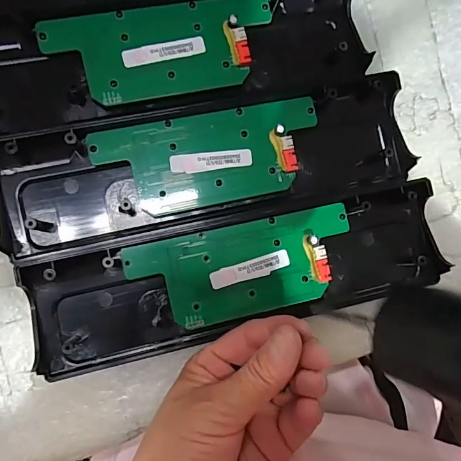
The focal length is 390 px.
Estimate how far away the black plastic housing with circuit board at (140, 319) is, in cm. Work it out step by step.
Edges: (32, 327), (432, 234)
Actual size ≈ 24.7 cm
Apparent size = sqrt((432 - 32)^2 + (327 - 234)^2) = 411 px
Depth = focal length * actual size / apparent size = 390 * 24.7 / 411 = 23.4 cm
